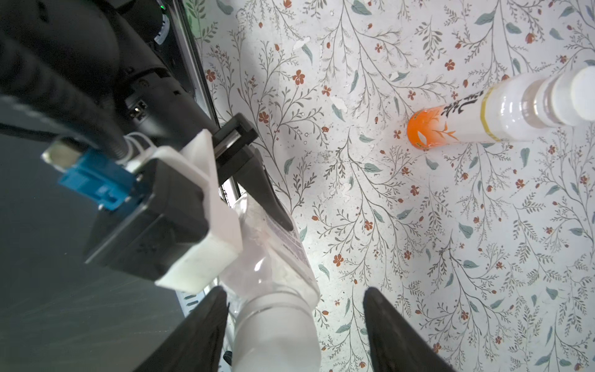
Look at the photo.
distance, fingertips to the white bottle cap at (276, 338) (centimeters) ... 1.6
